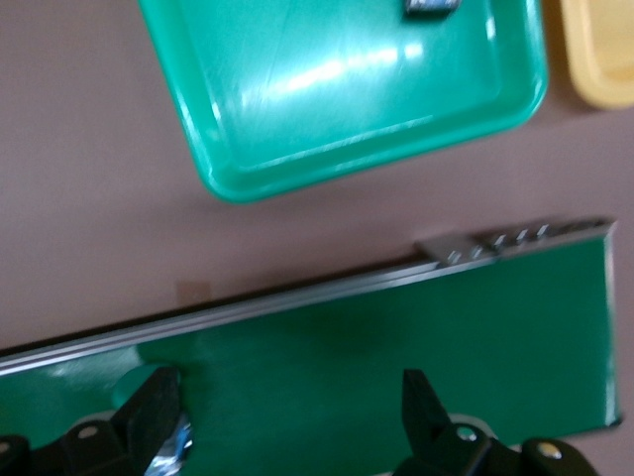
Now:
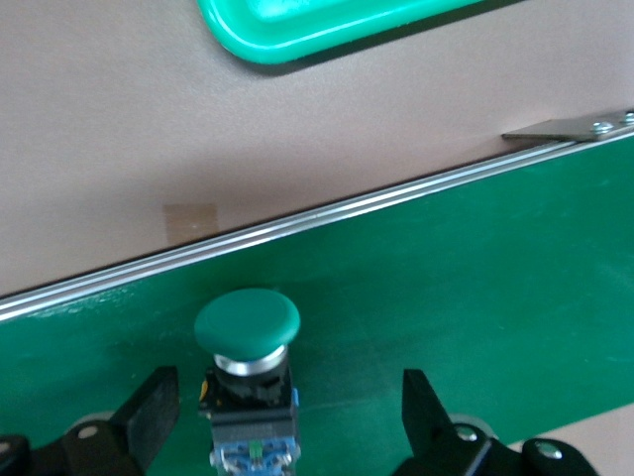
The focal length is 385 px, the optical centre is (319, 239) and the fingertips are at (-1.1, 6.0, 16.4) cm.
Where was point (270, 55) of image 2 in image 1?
[241, 196]
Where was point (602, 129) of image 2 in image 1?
[455, 257]
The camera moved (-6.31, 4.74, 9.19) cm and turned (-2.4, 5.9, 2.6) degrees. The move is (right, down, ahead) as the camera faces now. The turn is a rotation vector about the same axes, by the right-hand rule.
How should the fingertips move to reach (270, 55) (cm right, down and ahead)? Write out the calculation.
Match in image 1: (241, 196)
Lens distortion: small
With the camera's turn undone = (241, 196) rotated by (2.4, -5.9, -2.6) degrees = (196, 183)
Parallax in y = 183 - 55 = 128 px
Pixels from centre = 183 - 239 = -56 px
Depth = (focal length * move down - pixels from centre * move ahead) / parallax = (385 * 4.74 - (-56) * 9.19) / 128 = (1824.9 - (-514.64)) / 128 = 2339.54 / 128 = 18.3 cm
Right of the camera = (x - centre x) * depth / focal length = (270 - 319) * 18.3 / 385 = -2.3 cm
Down from the camera = (y - centre y) * depth / focal length = (55 - 239) * 18.3 / 385 = -8.7 cm
From the fingertips = (right, down, depth) - fingertips = (-2.3, -8.7, 18.3) - (-1.1, 6.0, 16.4) = (-1.2, -14.7, 1.9) cm
Between the fingers? no
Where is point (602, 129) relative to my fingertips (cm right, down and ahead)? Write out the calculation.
Match in image 1: (455, 257)
Lens distortion: small
With the camera's turn undone = (455, 257) rotated by (2.4, -5.9, -2.6) degrees = (412, 235)
Parallax in x = 412 - 602 = -190 px
Pixels from centre = 412 - 319 = 93 px
Depth = (focal length * move right - pixels from centre * move ahead) / parallax = (385 * (-6.31) - 93 * 9.19) / (-190) = (-2429.35 - 854.67) / (-190) = -3284.02 / (-190) = 17.3 cm
Right of the camera ~ 12.9 cm
Down from the camera ~ -5.0 cm
From the fingertips = (right, down, depth) - fingertips = (12.9, -5.0, 17.3) - (-1.1, 6.0, 16.4) = (14.0, -11.0, 0.9) cm
Between the fingers? no
